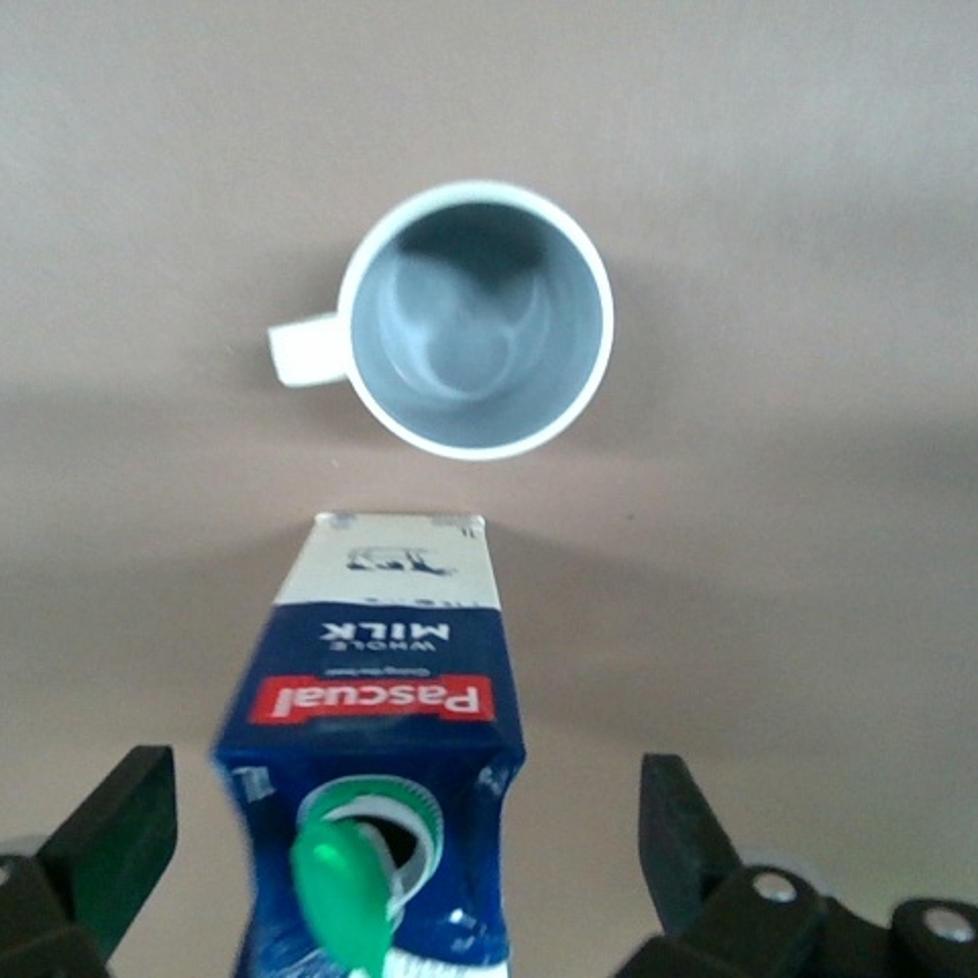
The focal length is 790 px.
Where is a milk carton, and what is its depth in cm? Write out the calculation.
Location: (367, 752)
Endpoints: (214, 745), (522, 745)
Apparent size = 522 - 214 = 308 px
Physical size ≈ 6.5 cm
Distance from the camera = focal length × physical size / apparent size = 790 × 6.5 / 308 = 16.7 cm
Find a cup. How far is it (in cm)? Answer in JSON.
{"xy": [467, 331], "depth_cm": 32.4}
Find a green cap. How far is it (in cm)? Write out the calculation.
Location: (351, 887)
Endpoints: (318, 942), (397, 779)
Apparent size = √((397 - 318)² + (942 - 779)²) = 181 px
Physical size ≈ 3.6 cm
Distance from the camera = focal length × physical size / apparent size = 790 × 3.6 / 181 = 15.7 cm
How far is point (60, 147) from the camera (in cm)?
30.4
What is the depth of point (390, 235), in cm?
22.7
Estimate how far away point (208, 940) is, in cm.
40.5
